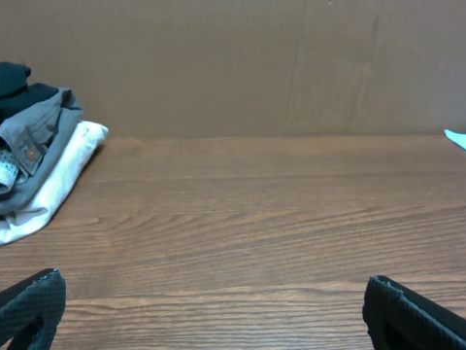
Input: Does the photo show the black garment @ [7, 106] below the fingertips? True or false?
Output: false
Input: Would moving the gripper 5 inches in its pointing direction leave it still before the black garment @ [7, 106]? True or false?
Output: true
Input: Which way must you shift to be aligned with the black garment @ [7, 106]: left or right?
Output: left
